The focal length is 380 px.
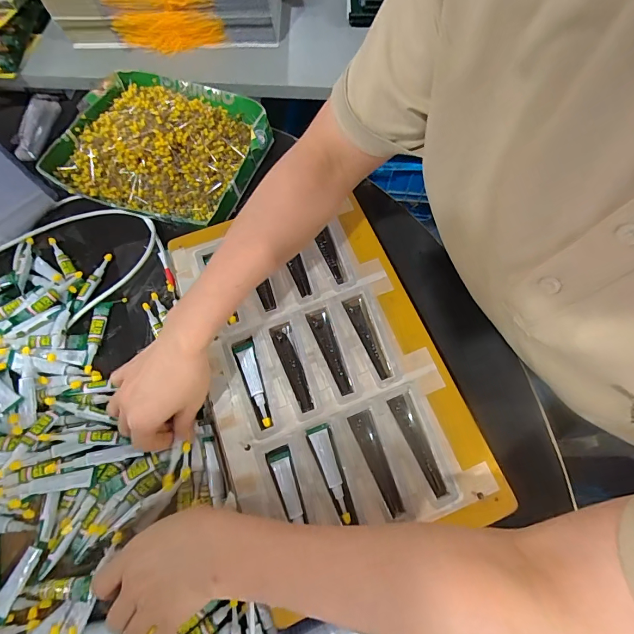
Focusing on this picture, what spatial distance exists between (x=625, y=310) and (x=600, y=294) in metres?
0.01

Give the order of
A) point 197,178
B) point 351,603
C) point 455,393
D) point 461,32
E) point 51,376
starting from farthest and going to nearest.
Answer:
point 197,178, point 51,376, point 455,393, point 351,603, point 461,32

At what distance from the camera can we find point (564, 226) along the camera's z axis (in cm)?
20.7

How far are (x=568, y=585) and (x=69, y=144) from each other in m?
0.68

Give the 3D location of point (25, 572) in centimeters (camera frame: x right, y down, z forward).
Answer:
(-25.3, 22.0, 35.3)

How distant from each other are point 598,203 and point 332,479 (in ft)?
0.96

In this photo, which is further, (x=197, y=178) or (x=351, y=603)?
(x=197, y=178)

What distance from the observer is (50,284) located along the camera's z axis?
17.94 inches

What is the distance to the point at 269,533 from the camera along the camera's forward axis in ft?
0.90

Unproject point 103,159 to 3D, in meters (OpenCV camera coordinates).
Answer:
(-0.281, -0.208, 0.498)

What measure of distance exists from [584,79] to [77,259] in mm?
531

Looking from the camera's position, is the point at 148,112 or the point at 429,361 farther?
the point at 148,112

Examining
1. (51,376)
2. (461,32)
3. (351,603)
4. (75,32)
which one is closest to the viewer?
(461,32)

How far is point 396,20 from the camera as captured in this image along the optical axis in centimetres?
22.6

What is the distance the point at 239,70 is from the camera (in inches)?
25.61

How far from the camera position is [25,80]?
607 mm

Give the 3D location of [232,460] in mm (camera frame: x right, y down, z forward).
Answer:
(-77, 130, 362)

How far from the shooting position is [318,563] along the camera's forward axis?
25.0 cm

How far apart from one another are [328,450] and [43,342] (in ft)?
1.08

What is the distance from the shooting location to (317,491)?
1.149 feet

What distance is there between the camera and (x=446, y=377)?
14.94 inches

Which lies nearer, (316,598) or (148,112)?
(316,598)

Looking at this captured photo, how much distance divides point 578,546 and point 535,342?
0.12 meters
